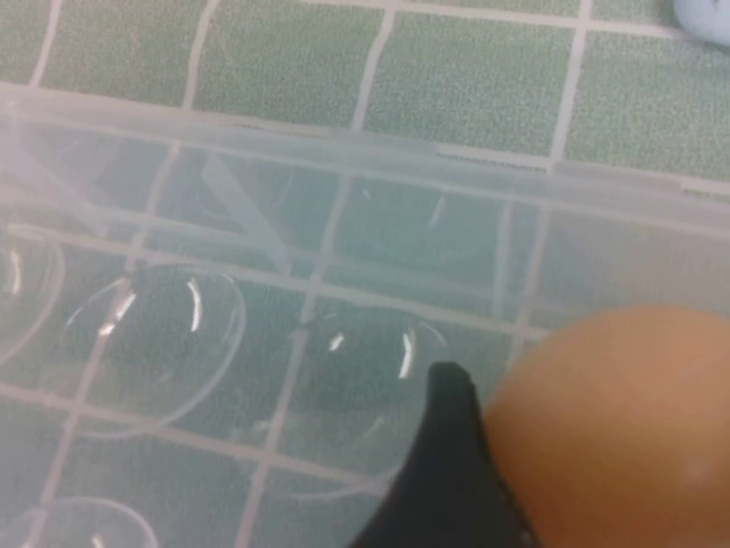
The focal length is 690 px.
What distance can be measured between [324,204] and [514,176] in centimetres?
4.7

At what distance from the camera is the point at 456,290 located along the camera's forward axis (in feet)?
0.524

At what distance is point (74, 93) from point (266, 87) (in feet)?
0.188

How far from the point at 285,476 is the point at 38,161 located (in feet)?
0.372

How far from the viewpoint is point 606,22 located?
0.548 feet

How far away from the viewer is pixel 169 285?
0.572 feet

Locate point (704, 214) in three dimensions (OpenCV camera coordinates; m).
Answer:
(0.077, -0.015, 0.153)

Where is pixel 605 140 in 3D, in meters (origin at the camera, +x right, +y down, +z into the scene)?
(0.057, -0.032, 0.159)

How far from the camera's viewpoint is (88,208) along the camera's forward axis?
0.186 metres

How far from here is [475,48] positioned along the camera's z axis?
0.173 meters

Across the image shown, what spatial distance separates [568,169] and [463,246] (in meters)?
0.030

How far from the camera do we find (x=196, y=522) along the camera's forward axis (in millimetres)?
156

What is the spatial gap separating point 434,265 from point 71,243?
0.097 meters

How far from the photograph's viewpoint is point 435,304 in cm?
15.9

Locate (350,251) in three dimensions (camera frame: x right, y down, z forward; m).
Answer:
(-0.001, -0.007, 0.167)

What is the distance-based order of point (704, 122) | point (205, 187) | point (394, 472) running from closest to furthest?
point (394, 472) < point (704, 122) < point (205, 187)

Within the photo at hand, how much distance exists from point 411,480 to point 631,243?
0.329 feet

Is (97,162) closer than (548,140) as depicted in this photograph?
No

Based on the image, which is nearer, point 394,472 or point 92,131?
point 394,472

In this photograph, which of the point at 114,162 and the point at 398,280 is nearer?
the point at 398,280

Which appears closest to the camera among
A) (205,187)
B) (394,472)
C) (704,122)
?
(394,472)

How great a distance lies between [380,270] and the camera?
165 mm

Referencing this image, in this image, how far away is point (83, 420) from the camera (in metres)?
0.169
